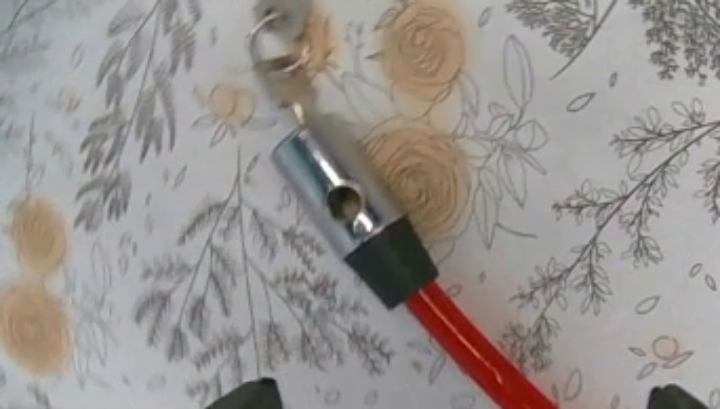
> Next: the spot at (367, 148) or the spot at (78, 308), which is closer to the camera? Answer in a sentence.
Of the spot at (78, 308) and the spot at (367, 148), the one nearer the lens is the spot at (367, 148).
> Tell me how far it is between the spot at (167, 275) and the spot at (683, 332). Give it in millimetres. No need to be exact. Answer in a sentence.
The estimated distance from the spot at (683, 332) to the spot at (167, 275) is 185 millimetres.
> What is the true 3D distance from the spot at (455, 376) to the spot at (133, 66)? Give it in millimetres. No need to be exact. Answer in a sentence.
The spot at (455, 376) and the spot at (133, 66) are 152 millimetres apart.
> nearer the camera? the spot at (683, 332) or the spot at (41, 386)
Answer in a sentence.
In this photo, of the spot at (683, 332) and the spot at (41, 386), the one closer to the camera is the spot at (683, 332).
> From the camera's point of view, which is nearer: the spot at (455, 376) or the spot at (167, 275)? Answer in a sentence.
For the spot at (455, 376) versus the spot at (167, 275), closer to the camera is the spot at (455, 376).
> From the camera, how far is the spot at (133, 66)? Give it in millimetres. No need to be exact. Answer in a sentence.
The distance between the lens and the spot at (133, 66) is 326 millimetres.
